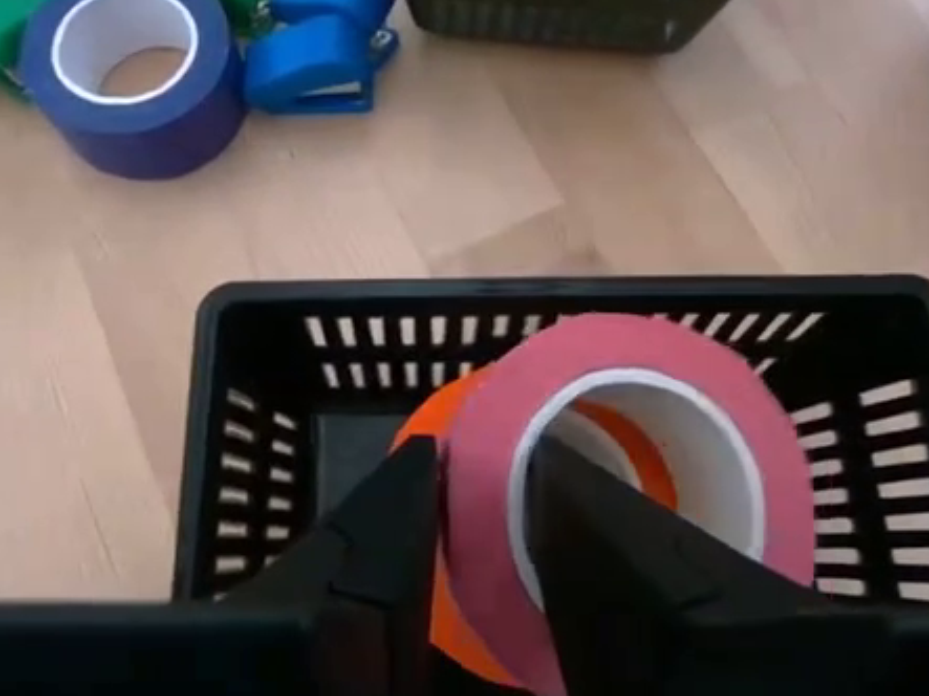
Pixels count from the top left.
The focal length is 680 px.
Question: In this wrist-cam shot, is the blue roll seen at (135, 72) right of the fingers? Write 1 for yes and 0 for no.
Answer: 0

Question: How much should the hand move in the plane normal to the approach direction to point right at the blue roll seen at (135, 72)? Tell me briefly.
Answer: Shift 105 millimetres left and 64 millimetres up.

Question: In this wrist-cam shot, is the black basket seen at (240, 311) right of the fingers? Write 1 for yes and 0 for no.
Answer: 0

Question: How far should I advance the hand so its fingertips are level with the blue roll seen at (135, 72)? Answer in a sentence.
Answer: The forward distance from the fingertips along the gripper's pointing direction to the blue roll seen at (135, 72) is 142 millimetres.

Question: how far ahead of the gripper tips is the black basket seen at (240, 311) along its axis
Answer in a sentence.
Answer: The fingertips would draw even with the black basket seen at (240, 311) after a forward move of 38 millimetres.

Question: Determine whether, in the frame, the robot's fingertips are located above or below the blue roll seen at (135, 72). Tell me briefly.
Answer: The robot's fingertips appear below the blue roll seen at (135, 72) in the frame.

